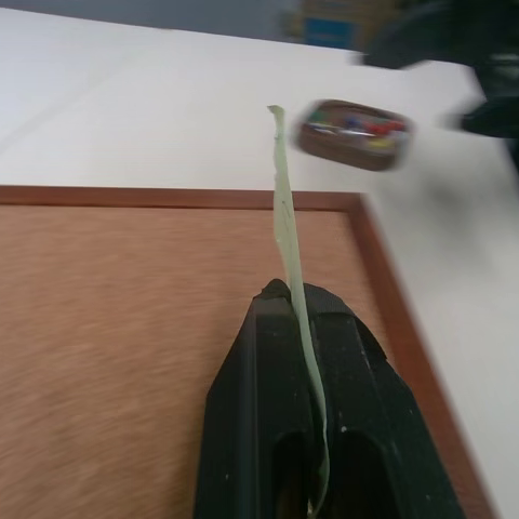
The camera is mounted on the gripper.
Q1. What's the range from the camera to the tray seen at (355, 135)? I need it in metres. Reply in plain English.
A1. Relative to the camera, the tray seen at (355, 135) sits at a depth of 0.34m.

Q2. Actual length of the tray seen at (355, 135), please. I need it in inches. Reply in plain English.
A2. End to end, the tray seen at (355, 135) spans about 3in.

